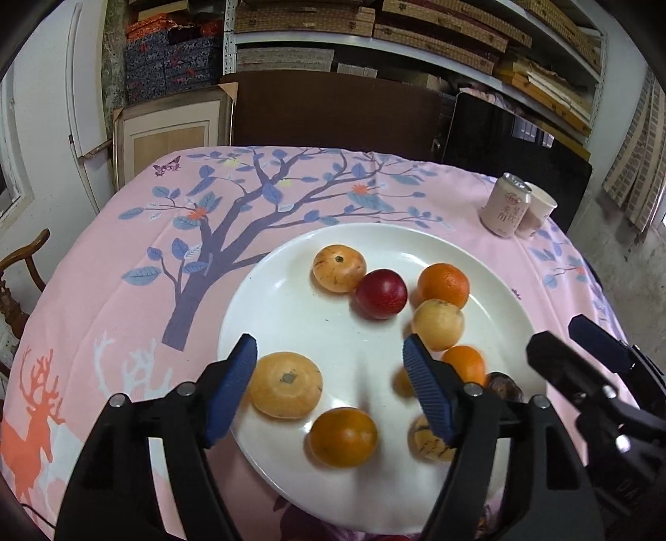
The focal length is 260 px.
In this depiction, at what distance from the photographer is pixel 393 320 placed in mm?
206

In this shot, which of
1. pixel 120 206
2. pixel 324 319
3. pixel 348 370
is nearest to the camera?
pixel 348 370

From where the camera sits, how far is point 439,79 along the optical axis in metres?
0.800

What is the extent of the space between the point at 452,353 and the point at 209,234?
0.861ft

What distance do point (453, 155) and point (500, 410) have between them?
3.503ft

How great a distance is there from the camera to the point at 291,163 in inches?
15.54

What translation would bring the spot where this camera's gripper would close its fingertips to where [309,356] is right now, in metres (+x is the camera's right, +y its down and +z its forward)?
(-0.014, 0.024, 0.048)

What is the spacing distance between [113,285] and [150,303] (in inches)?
2.24

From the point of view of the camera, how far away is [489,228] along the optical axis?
342 mm

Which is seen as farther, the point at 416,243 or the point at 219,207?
the point at 219,207

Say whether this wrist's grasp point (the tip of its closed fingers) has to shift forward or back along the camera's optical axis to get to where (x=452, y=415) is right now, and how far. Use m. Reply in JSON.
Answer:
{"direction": "back", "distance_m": 0.067}

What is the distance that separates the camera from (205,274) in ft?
0.733

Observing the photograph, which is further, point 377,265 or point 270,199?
point 270,199

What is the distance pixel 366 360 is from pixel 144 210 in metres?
0.337

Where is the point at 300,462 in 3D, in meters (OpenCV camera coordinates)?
(-0.016, 0.108, 0.118)

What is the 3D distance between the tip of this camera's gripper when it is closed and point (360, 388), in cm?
6.1

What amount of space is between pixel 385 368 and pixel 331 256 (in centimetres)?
9.8

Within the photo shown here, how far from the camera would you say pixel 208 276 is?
0.729 ft

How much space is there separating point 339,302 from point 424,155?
1002mm

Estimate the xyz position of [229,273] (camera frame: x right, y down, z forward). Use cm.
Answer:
(-9.3, -0.1, 22.8)

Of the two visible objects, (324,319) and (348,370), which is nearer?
(348,370)

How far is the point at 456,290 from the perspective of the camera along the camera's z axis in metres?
0.187

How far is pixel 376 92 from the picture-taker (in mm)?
798

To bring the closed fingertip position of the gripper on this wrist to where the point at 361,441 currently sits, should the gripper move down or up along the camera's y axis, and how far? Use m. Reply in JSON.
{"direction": "down", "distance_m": 0.050}

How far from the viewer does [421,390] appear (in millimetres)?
90

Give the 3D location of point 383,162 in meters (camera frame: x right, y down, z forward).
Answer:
(0.103, -0.210, 0.440)

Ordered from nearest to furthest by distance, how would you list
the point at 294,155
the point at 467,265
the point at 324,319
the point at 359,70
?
the point at 324,319
the point at 467,265
the point at 294,155
the point at 359,70
